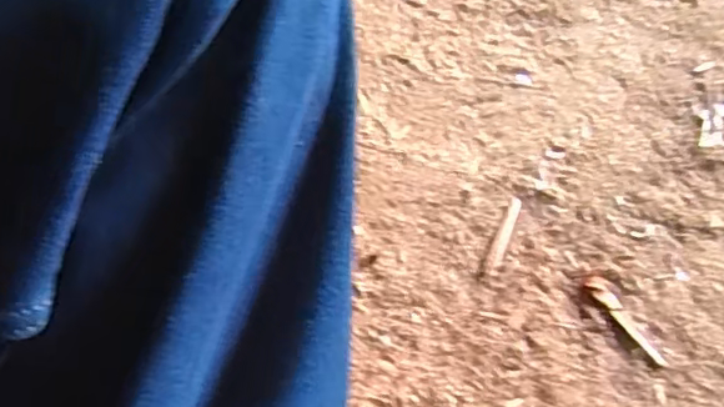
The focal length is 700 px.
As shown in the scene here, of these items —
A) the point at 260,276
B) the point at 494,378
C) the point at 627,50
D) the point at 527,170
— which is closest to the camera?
the point at 260,276

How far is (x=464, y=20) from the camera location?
87.3 centimetres

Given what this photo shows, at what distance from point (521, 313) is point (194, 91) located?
0.448 metres

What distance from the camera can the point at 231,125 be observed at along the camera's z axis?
224 mm

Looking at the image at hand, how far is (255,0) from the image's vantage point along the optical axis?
217mm

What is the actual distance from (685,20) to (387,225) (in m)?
0.511

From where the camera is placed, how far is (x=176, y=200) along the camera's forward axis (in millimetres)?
221

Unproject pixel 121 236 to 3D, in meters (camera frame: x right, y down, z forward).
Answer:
(-0.075, 0.010, 0.221)

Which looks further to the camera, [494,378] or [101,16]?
[494,378]

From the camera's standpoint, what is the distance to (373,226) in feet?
2.185

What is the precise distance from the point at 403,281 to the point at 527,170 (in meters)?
0.190

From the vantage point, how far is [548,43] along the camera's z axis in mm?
856

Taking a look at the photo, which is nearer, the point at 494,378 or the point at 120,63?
the point at 120,63

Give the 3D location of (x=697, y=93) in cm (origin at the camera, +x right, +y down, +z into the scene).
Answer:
(38.2, -12.6, 80.1)

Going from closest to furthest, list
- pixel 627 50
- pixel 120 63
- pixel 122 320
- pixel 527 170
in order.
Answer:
pixel 120 63, pixel 122 320, pixel 527 170, pixel 627 50

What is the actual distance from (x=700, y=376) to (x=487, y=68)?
40.6 centimetres

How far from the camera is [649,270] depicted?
642mm

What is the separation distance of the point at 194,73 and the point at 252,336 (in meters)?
0.099

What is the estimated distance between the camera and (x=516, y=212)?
2.230ft

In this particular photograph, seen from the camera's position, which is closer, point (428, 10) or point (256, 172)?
point (256, 172)

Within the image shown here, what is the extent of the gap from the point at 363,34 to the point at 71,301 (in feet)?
2.204

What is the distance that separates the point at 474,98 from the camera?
0.787 m

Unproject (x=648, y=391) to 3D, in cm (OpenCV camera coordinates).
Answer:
(23.3, 15.3, 57.3)
